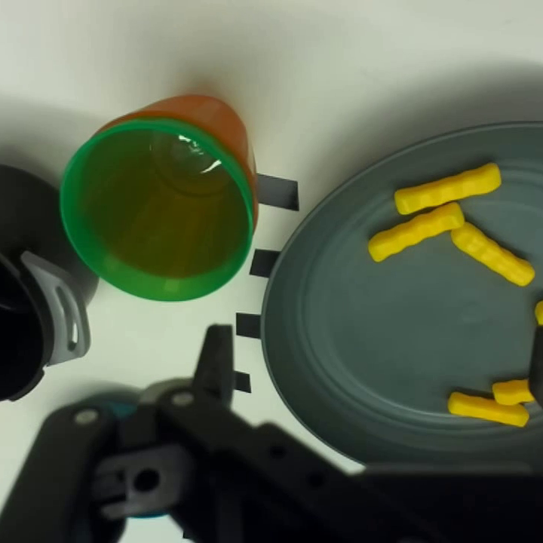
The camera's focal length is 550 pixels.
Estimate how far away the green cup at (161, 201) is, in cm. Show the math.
Actual size: about 8.4 cm
Edge pixels: (135, 112), (190, 299)
Size in the image = sqrt((190 - 135)^2 + (299 - 112)^2) = 195 px
Depth = focal length * actual size / size in the image = 550 * 8.4 / 195 = 23.7 cm
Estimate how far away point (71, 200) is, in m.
0.22
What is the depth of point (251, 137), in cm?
29.4
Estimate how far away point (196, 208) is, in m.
0.29
